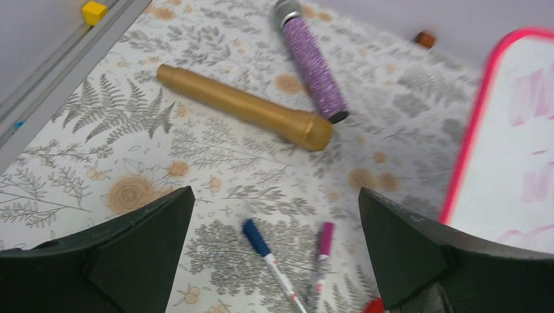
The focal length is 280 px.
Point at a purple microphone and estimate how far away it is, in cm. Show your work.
Location: (312, 59)
Endpoints: (299, 65), (321, 55)
Apparent size = √((321 − 299)² + (65 − 55)²) = 24 px
Actual size ≈ 3.7 cm
Depth = focal length × actual size ÷ apparent size = 280 × 3.7 ÷ 24 = 43.2 cm
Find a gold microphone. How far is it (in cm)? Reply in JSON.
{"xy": [245, 107], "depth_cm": 35.2}
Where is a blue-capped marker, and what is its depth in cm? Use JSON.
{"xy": [266, 253], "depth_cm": 29.1}
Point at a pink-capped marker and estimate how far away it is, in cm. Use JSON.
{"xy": [324, 251], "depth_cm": 31.4}
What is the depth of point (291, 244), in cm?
31.1
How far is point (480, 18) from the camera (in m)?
0.53
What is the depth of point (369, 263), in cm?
32.5
